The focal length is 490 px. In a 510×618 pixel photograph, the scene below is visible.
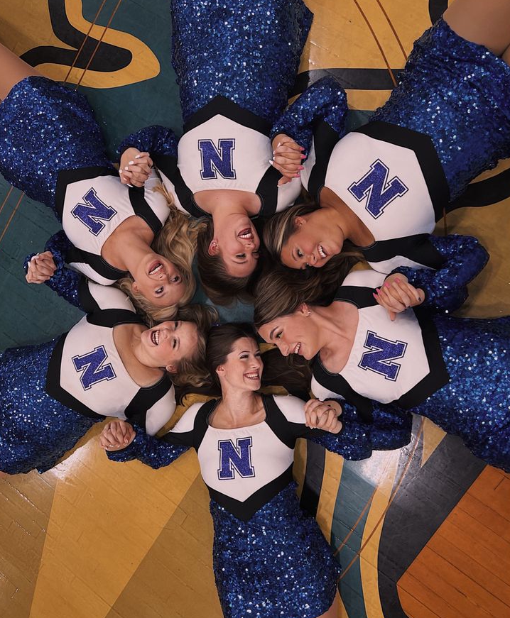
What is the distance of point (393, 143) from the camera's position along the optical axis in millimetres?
1765

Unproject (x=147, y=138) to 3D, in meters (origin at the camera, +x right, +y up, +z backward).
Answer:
(-0.46, 0.73, -2.09)

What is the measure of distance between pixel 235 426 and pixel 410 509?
87 cm

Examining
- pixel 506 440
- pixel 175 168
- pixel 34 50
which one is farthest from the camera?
pixel 34 50

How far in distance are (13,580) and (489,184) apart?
9.82ft

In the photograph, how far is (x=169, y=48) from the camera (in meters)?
2.42

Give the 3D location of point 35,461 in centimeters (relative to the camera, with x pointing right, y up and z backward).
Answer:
(-103, -72, -229)

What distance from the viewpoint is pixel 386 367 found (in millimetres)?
1893

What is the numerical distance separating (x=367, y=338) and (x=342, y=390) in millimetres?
243

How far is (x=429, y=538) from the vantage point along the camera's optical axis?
7.05 ft

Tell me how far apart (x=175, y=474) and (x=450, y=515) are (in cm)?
127

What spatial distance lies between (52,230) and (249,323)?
1.16 meters

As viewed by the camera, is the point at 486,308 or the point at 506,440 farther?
the point at 486,308

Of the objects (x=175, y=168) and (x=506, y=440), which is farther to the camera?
(x=175, y=168)

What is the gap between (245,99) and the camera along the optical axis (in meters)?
1.95

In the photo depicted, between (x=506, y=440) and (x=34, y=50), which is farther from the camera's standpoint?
(x=34, y=50)

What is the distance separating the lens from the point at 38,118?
2.14 meters

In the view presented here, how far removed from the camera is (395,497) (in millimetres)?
2196

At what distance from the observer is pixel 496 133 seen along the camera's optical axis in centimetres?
173

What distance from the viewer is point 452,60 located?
1710 millimetres

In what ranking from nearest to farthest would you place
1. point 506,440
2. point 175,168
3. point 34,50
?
point 506,440 < point 175,168 < point 34,50

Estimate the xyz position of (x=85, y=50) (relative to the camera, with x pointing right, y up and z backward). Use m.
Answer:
(-0.87, 1.34, -2.50)

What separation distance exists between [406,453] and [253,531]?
76 cm
